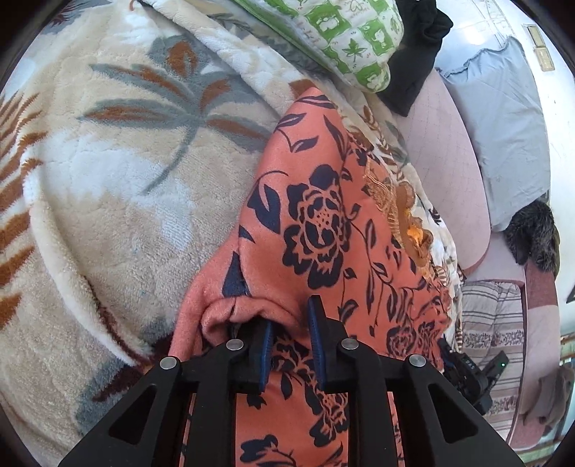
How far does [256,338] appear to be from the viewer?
0.082 meters

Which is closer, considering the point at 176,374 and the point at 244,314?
the point at 176,374

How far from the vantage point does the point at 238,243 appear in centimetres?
10.9

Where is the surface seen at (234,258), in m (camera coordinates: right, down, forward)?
(-0.026, 0.007, 0.105)

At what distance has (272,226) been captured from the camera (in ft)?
0.379

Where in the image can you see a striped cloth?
(495, 323)

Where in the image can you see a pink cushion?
(449,172)

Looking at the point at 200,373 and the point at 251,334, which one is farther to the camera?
the point at 251,334

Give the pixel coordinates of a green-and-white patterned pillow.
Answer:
(341,39)

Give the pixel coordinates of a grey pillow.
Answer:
(503, 136)

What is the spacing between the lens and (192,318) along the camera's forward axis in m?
0.089

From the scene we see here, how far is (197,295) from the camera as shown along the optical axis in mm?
94

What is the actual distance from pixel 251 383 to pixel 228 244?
0.068 meters

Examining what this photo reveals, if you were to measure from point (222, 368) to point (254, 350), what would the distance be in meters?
0.017

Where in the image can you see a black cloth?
[417,47]

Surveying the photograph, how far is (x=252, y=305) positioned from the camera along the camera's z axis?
0.093 meters

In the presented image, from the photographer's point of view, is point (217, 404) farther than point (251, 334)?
No

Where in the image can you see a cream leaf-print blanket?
[119, 187]

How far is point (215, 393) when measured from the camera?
51 mm

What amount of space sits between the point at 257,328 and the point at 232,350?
20mm

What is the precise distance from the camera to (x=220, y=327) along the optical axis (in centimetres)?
9.2

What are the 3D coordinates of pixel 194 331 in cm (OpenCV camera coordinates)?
(-4.3, 3.9, 8.8)
